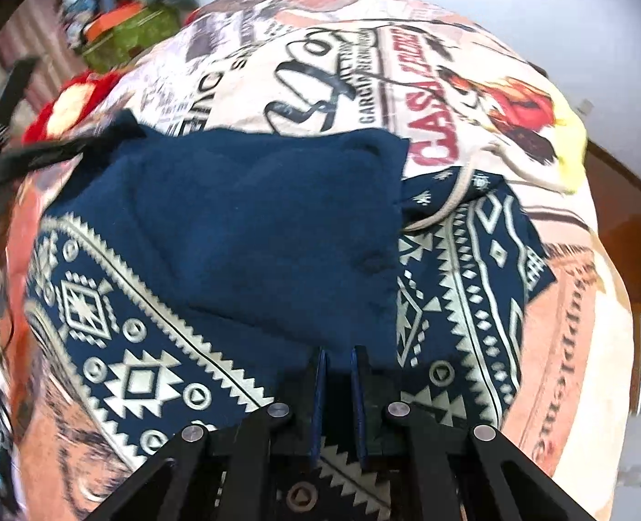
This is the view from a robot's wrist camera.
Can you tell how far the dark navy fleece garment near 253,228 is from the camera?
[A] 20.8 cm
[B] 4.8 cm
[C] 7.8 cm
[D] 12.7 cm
[D]
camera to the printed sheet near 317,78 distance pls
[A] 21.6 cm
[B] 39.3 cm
[A]
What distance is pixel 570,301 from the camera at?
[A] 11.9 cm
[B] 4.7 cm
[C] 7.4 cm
[A]
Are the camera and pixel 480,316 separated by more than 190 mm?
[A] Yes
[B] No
[B]
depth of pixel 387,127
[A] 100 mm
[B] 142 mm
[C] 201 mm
[C]
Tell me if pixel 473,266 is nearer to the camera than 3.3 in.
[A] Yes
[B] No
[B]
